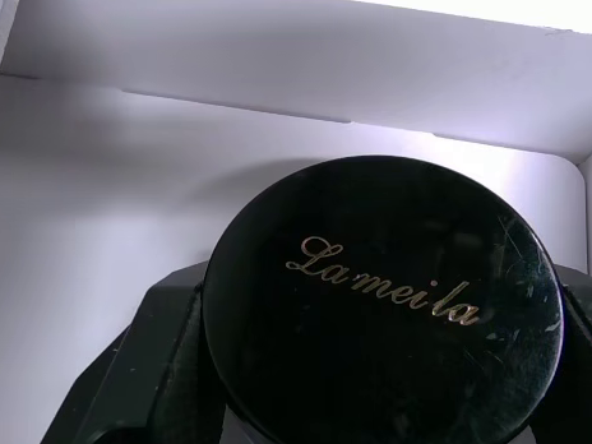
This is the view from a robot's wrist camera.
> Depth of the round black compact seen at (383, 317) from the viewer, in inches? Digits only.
2.7
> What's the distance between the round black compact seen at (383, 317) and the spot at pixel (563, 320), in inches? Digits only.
1.0
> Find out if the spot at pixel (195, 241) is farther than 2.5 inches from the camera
Yes.
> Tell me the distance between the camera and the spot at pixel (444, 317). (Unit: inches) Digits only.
2.6
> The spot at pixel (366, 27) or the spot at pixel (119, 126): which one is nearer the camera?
spot at pixel (366, 27)
